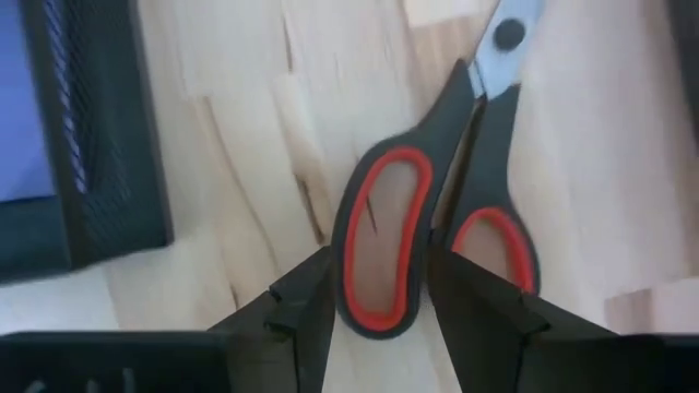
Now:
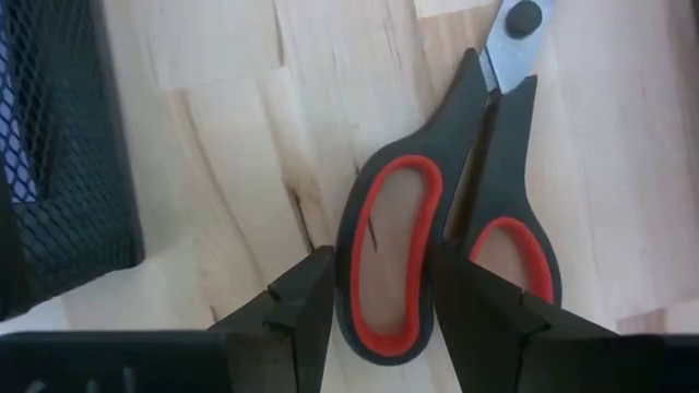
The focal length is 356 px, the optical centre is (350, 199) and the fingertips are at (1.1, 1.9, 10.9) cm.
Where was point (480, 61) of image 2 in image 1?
[468, 71]
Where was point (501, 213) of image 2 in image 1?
[485, 204]
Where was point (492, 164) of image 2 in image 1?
[476, 156]
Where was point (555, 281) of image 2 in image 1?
[535, 267]
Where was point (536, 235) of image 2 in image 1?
[517, 225]
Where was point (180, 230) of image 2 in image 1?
[204, 215]
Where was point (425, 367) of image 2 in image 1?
[421, 339]
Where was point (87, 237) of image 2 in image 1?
[128, 225]
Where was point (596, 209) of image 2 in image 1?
[575, 201]
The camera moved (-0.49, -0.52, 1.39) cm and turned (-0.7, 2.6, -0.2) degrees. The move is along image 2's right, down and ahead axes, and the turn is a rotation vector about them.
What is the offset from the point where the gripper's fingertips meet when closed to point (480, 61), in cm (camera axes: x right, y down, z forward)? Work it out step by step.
Same point in image 1: (468, 71)
Lens distortion: small
Corrected for the turn = (468, 71) rotated by (0.7, -2.6, 0.2) degrees = (451, 68)
Disparity in x = 451 - 480 = -29 px
Pixels from centre = 451 - 350 = 101 px
Depth = (focal length · move right - pixels from centre · move ahead) / disparity = (356 · (-0.49) - 101 · 1.39) / (-29) = (-174.44 - 140.39) / (-29) = -314.83 / (-29) = 10.9 cm
Right of the camera = (x - centre x) · depth / focal length = (480 - 350) · 10.9 / 356 = 4.0 cm
Down from the camera = (y - centre y) · depth / focal length = (61 - 199) · 10.9 / 356 = -4.2 cm
From the fingertips = (right, down, depth) - fingertips = (4.0, -4.2, 10.9) - (1.1, 1.9, 10.9) = (2.9, -6.1, 0.0) cm
Between the fingers? no
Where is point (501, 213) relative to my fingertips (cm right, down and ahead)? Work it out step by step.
Same point in image 1: (485, 204)
Lens distortion: small
Corrected for the turn = (485, 204) rotated by (0.7, -2.6, 0.2) degrees = (467, 200)
Disparity in x = 467 - 501 = -34 px
Pixels from centre = 467 - 350 = 117 px
Depth = (focal length · move right - pixels from centre · move ahead) / disparity = (356 · (-0.49) - 117 · 1.39) / (-34) = (-174.44 - 162.63) / (-34) = -337.07 / (-34) = 9.9 cm
Right of the camera = (x - centre x) · depth / focal length = (501 - 350) · 9.9 / 356 = 4.2 cm
Down from the camera = (y - centre y) · depth / focal length = (213 - 199) · 9.9 / 356 = 0.4 cm
From the fingertips = (right, down, depth) - fingertips = (4.2, 0.4, 9.9) - (1.1, 1.9, 10.9) = (3.1, -1.5, -1.0) cm
Between the fingers? maybe
